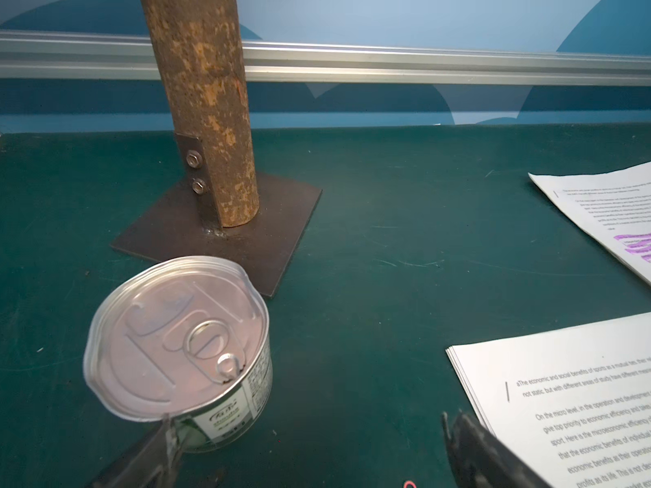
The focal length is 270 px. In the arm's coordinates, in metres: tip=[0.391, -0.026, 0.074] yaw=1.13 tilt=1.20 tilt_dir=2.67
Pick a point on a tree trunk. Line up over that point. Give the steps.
Tree trunk: at (203, 106)
Where the gripper would land: (305, 458)
Offset right in the picture: about -0.072 m
Offset up in the picture: about 0.158 m
Picture right, in the arm's axes = (cos(yaw), sin(yaw)) = (cos(1.13), sin(1.13)) = (0.427, 0.904)
Picture up, in the arm's axes = (-sin(yaw), cos(yaw)) = (-0.904, 0.427)
Move = offset right * picture right + offset up * picture up = -0.072 * (0.427, 0.904) + 0.158 * (-0.904, 0.427) = (-0.174, 0.002) m
Goal = tip + move = (0.391, -0.026) + (-0.174, 0.002) = (0.217, -0.024) m
Distance to move = sqrt((-0.174)^2 + 0.002^2) = 0.174 m
Lined up before the move (within 0.02 m)? 0.174 >= 0.02, so no
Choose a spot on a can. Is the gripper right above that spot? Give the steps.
Can: at (183, 338)
Where the gripper would land: (305, 458)
Offset right in the picture: about -0.056 m
Offset up in the picture: about 0.030 m
Picture right, in the arm's axes = (cos(yaw), sin(yaw)) = (cos(1.13), sin(1.13)) = (0.427, 0.904)
Picture up, in the arm's axes = (-sin(yaw), cos(yaw)) = (-0.904, 0.427)
Move = offset right * picture right + offset up * picture up = -0.056 * (0.427, 0.904) + 0.030 * (-0.904, 0.427) = (-0.051, -0.038) m
Goal = tip + move = (0.391, -0.026) + (-0.051, -0.038) = (0.340, -0.064) m
Distance to move = sqrt((-0.051)^2 + (-0.038)^2) = 0.064 m
Lined up (within 0.02 m)? 0.064 >= 0.02, so no
